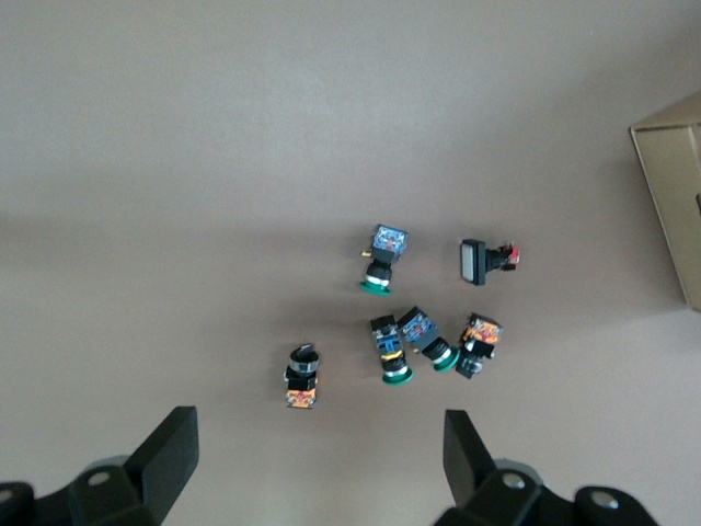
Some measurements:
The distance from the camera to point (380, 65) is 45.9 centimetres.
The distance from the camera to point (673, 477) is 59.1 centimetres.
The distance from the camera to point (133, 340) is 52.1 centimetres.
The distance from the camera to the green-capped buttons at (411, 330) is 50.0 centimetres.
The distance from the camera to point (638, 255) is 51.6 centimetres.
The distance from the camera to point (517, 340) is 53.6 centimetres.
